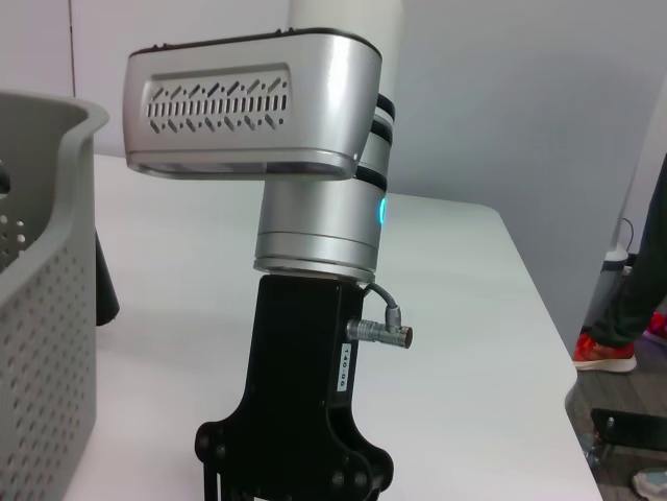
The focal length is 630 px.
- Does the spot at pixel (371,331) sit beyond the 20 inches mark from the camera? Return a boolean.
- false
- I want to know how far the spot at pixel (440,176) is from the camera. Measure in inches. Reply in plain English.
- Relative to the camera, the spot at pixel (440,176) sits at a depth of 34.5 inches.
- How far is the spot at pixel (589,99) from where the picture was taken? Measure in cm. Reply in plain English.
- Measured from the camera, the spot at pixel (589,99) is 82.5 centimeters away.
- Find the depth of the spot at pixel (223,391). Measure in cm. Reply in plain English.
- The spot at pixel (223,391) has a depth from the camera of 42.9 centimeters.
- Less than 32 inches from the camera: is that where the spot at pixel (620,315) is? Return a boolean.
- false
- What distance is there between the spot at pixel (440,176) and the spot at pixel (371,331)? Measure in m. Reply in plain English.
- Going straight from the spot at pixel (440,176) to the spot at pixel (371,331) covers 0.643 meters.
